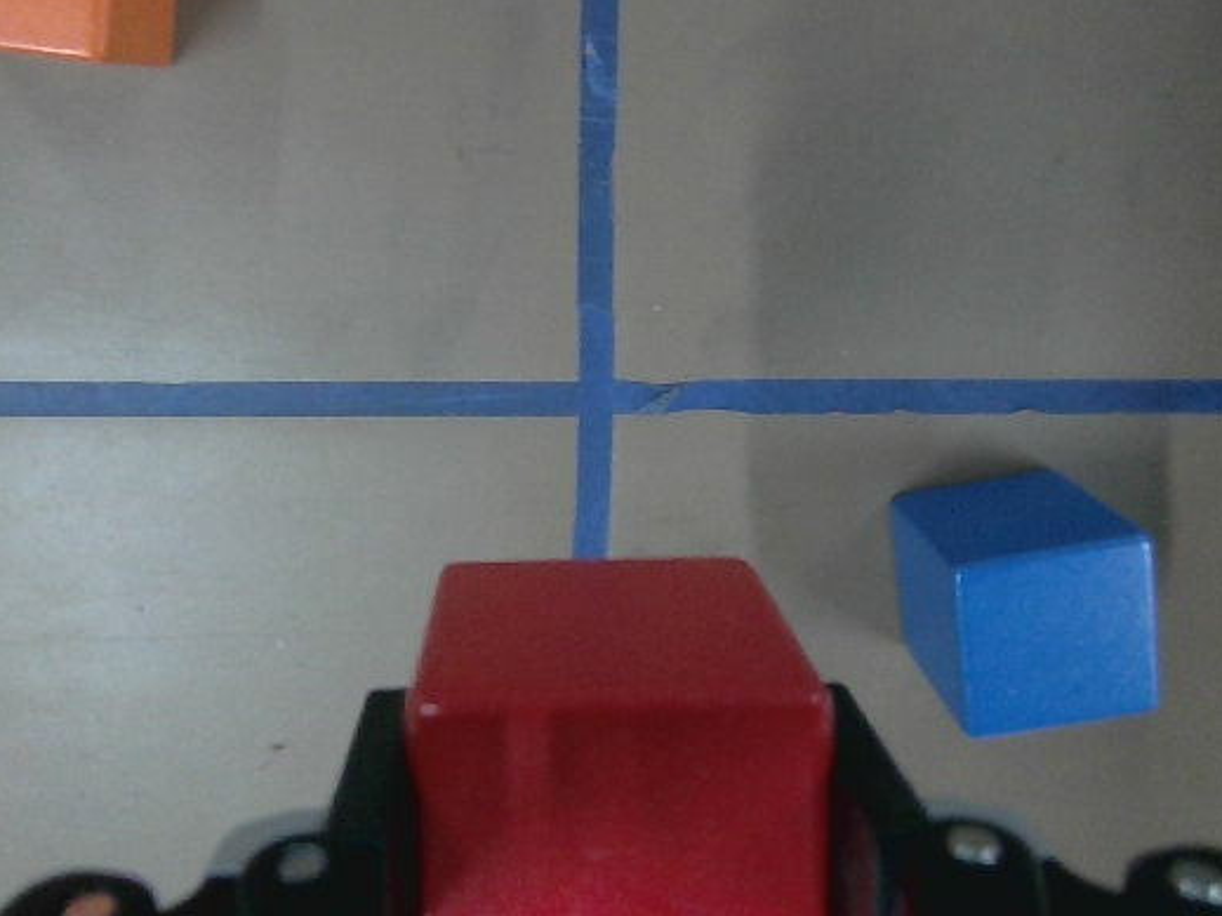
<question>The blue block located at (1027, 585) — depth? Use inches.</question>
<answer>10.5 in</answer>
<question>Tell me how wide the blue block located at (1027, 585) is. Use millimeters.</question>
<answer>66 mm</answer>
